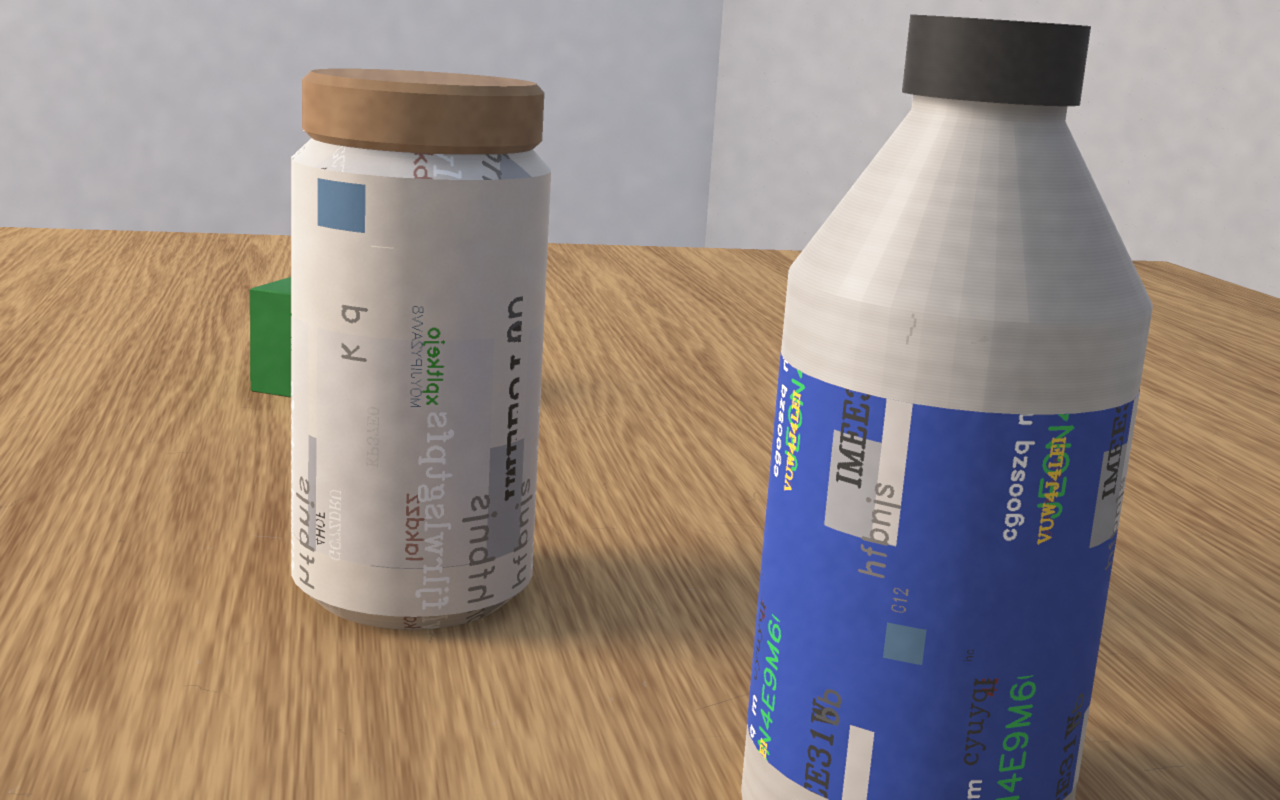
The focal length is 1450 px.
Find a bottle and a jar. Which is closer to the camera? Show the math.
Bottle: at (949, 445), depth ≈ 23.2 cm
Jar: at (416, 343), depth ≈ 32.3 cm
Comparison: 23.2 < 32.3
Closer to the camera: bottle
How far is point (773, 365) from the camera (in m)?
0.635
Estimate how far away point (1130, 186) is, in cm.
318.0
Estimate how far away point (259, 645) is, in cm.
33.5
